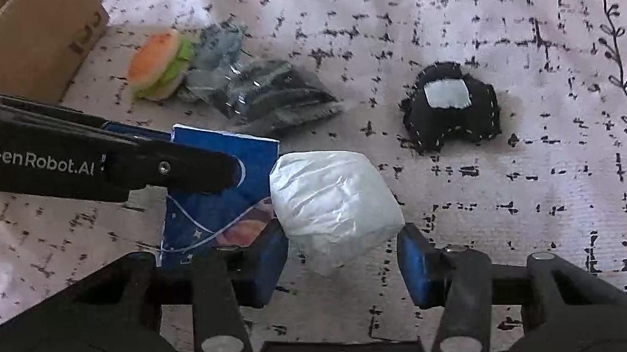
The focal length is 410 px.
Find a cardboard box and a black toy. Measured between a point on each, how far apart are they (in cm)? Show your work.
Cardboard box: pixel (21, 39), depth: about 24.9 cm
Black toy: pixel (450, 104), depth: about 22.4 cm
Offset in the image plane: about 32.9 cm
Depth offset = 24.9 - 22.4 = 2.5 cm
Total distance = sqrt(offset in the image plane^2 + depth offset^2) = sqrt(32.9^2 + 2.5^2) = 33.0 cm
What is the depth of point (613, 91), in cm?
22.4
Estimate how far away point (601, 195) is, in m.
0.184
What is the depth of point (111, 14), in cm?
36.7
